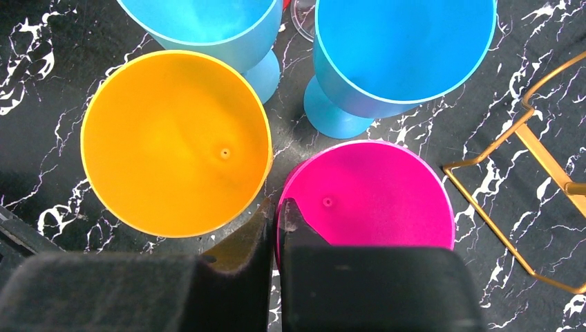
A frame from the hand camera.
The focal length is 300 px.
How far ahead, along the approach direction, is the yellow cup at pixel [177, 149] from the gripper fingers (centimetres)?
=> Around 5.8 centimetres to go.
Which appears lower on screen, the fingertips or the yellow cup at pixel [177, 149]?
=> The fingertips are lower in the photo.
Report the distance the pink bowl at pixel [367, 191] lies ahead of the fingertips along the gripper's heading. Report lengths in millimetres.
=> It's 22 millimetres.
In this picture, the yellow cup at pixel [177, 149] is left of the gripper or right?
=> Going by the photo, left.
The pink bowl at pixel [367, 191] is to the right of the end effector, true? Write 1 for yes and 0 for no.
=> 1
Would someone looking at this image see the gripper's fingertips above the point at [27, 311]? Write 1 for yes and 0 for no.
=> 1.
